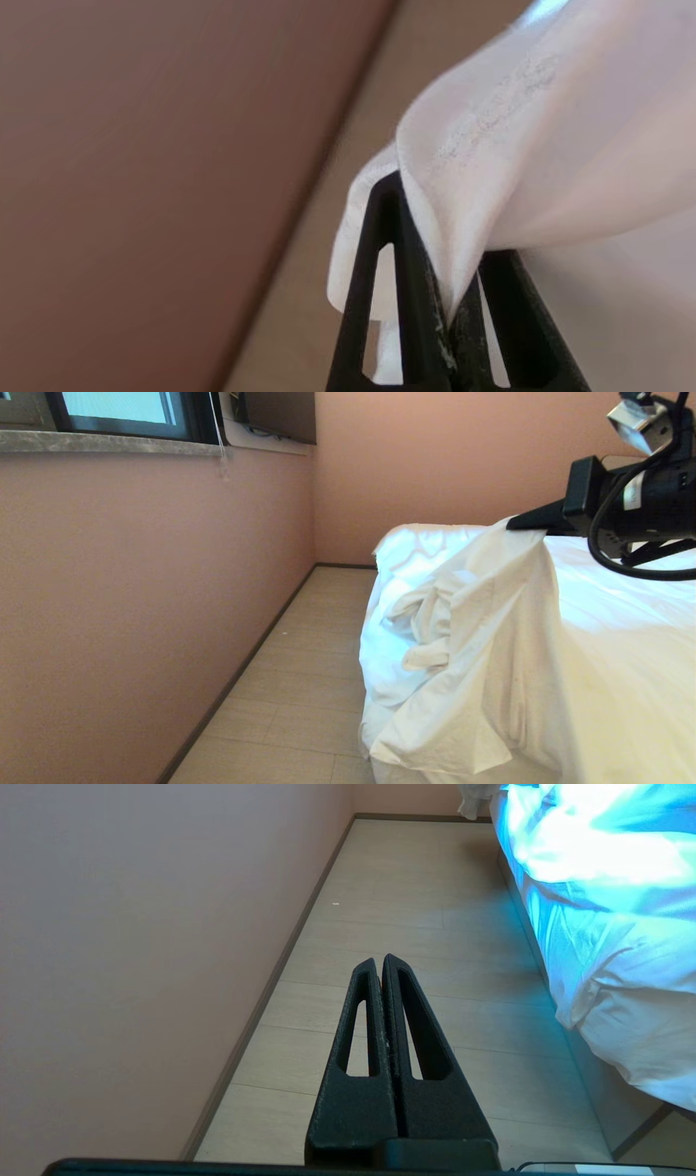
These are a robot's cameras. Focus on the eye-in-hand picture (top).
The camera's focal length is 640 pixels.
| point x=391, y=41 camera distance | 1.50 meters |
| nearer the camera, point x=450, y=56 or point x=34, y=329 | Point x=34, y=329 |
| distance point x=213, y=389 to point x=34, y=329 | 0.40 meters |
